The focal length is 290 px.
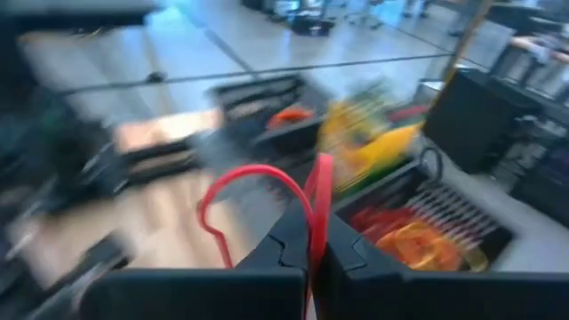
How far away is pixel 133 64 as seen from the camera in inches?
97.44

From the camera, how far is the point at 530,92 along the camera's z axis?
2037 millimetres

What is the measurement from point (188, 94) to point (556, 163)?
2648 millimetres

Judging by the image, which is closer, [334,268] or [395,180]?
[334,268]

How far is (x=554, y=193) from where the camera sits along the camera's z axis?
185.1cm

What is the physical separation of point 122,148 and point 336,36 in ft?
14.339

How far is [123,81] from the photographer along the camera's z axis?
223.8cm

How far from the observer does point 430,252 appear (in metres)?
0.255

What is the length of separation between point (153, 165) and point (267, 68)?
105.38 inches

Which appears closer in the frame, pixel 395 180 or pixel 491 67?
pixel 395 180

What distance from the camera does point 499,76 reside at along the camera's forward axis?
2.256 m

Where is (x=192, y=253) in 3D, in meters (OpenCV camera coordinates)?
(-0.121, 0.125, 0.391)

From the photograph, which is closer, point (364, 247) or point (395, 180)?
point (364, 247)

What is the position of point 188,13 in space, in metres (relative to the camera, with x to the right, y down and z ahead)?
(-1.307, -2.068, 3.989)

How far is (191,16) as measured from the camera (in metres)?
3.950

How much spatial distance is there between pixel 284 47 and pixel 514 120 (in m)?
2.545

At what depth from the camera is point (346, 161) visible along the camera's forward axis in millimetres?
309

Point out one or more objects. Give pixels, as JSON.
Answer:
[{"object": "red rubber band", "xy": [317, 213]}]
